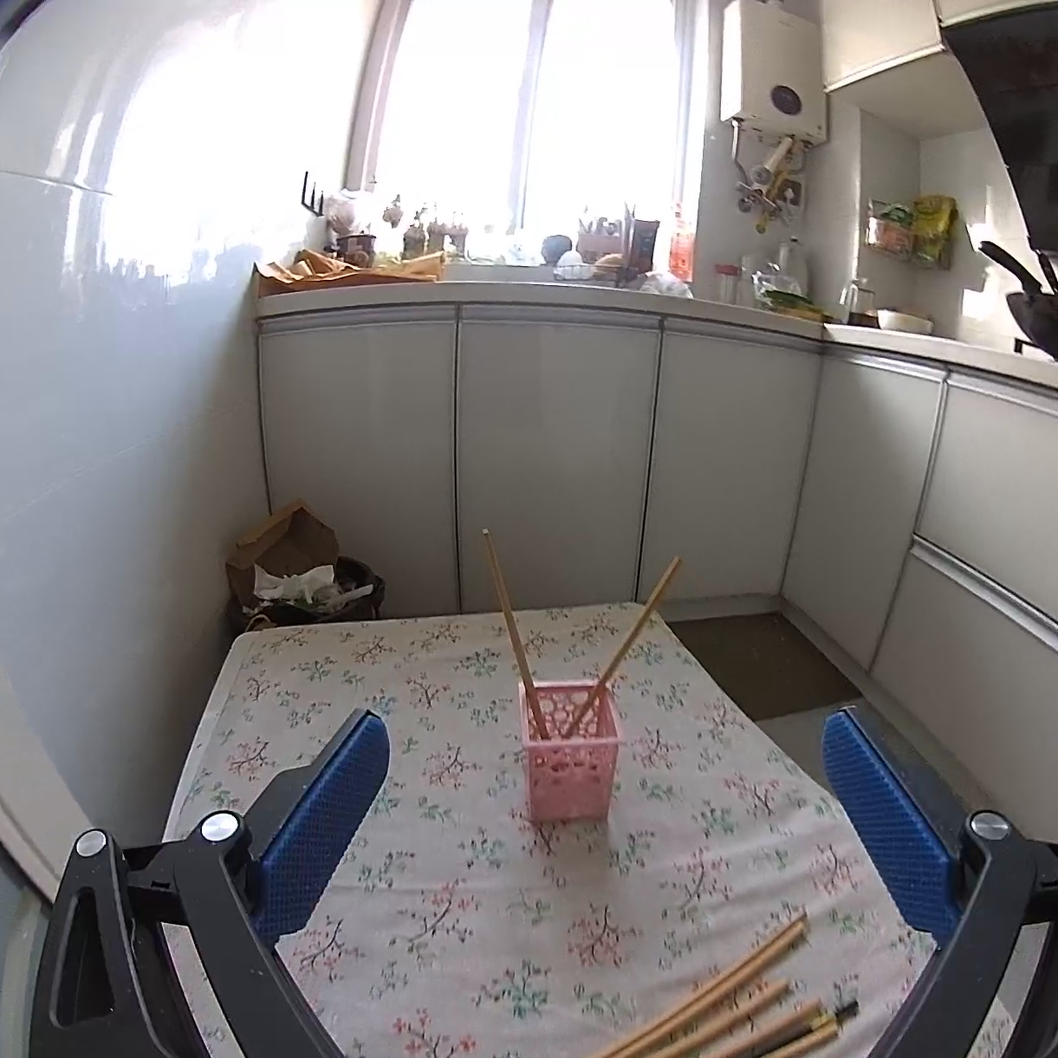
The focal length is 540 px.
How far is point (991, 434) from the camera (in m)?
0.69
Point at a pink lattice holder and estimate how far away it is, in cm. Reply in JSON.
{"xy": [567, 772], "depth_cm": 38.9}
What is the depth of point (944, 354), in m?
0.74
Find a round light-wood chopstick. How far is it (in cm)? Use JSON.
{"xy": [727, 983], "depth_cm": 27.8}
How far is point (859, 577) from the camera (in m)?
1.06
